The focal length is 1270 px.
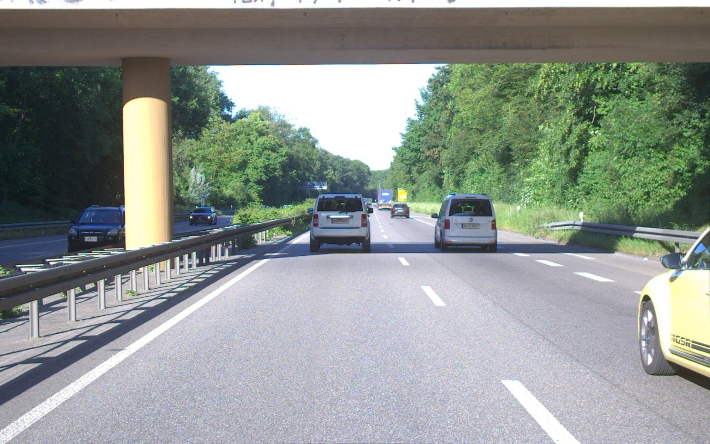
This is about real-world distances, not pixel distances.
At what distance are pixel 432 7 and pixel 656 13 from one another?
4987mm

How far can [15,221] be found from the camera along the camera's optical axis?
69.7m

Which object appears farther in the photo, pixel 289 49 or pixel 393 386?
pixel 289 49

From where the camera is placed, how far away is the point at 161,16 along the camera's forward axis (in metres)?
26.4

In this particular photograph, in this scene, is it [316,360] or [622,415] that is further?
[316,360]

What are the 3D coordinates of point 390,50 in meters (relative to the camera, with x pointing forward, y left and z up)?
(28.00, -0.83, 3.66)

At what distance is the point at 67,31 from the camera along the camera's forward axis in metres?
27.1

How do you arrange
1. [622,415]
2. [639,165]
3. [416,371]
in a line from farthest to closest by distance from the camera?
[639,165]
[416,371]
[622,415]

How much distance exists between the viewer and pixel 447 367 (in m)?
11.6

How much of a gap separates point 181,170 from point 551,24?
29.3 feet

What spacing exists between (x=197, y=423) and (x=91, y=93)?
71.9 metres

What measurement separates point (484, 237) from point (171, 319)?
74.8 ft

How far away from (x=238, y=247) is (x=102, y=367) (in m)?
25.2

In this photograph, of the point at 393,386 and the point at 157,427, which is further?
the point at 393,386

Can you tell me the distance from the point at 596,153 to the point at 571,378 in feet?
172

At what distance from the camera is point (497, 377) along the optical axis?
1102 cm

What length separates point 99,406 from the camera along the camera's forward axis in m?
9.39

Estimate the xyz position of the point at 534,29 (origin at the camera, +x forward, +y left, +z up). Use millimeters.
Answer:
(27902, -4012, 4122)

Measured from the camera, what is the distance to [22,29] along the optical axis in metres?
27.0

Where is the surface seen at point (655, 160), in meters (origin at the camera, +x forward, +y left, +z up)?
(49.21, -11.78, 2.19)

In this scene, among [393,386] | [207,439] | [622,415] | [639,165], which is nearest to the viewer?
[207,439]

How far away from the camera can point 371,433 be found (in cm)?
837

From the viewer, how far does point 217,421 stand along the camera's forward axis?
28.7 feet
